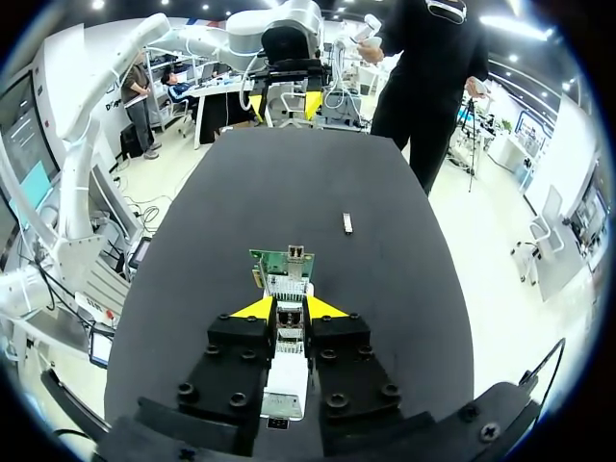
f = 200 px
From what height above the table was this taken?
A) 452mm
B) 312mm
B
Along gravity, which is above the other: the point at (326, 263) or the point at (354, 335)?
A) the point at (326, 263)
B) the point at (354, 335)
B
